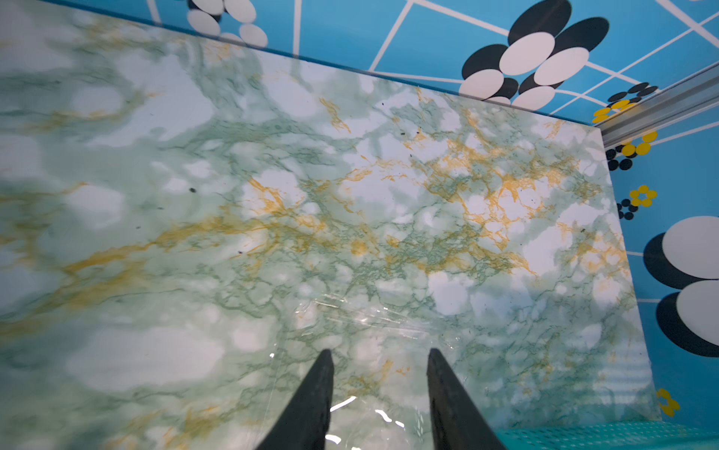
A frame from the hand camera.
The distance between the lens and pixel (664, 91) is 368 millimetres.
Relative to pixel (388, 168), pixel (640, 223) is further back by 137 millimetres.
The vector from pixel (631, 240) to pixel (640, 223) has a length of 28 millimetres.
